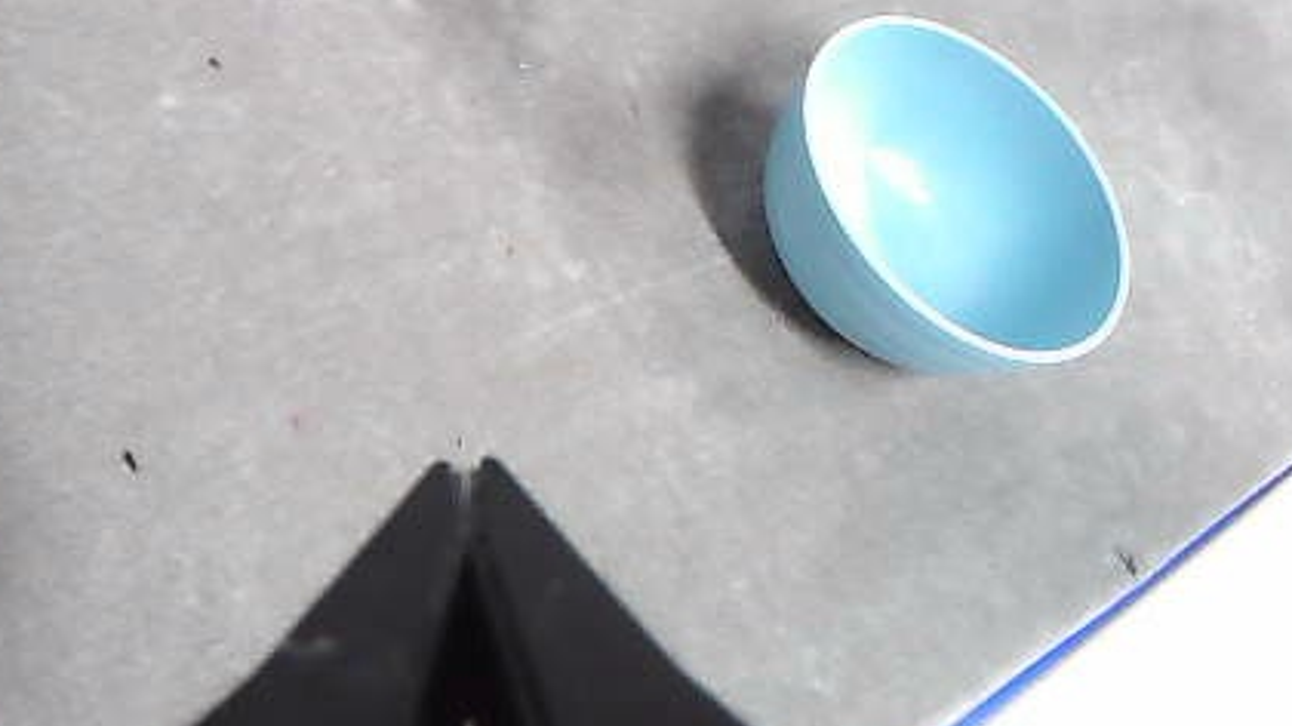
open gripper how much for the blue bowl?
0.116 metres.

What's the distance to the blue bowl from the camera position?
0.491 metres.

